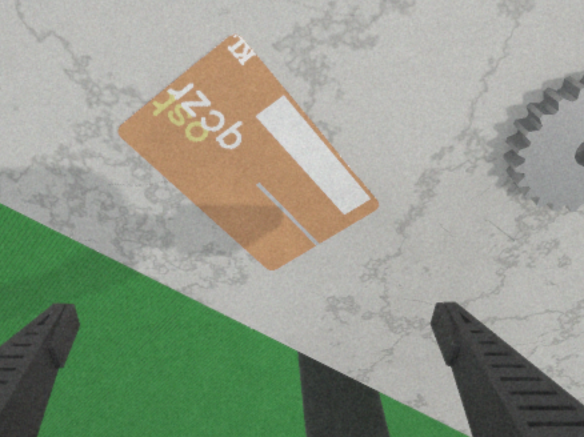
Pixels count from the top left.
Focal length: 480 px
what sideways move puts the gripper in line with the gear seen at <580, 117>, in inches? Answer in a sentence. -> The sideways correction needed to align the end effector with the gear seen at <580, 117> is 4.1 inches right.
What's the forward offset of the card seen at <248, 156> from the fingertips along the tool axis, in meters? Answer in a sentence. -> The forward offset of the card seen at <248, 156> from the gripper's fingertips along the gripper's axis is 0.055 meters.
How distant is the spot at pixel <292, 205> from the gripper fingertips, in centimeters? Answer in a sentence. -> The separation between the fingertips and the spot at pixel <292, 205> measures 5.8 centimeters.
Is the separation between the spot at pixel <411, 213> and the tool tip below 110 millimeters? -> Yes.
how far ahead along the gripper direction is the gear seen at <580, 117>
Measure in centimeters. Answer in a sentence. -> The gripper's remaining advance to be level with the gear seen at <580, 117> is 4.8 centimeters.
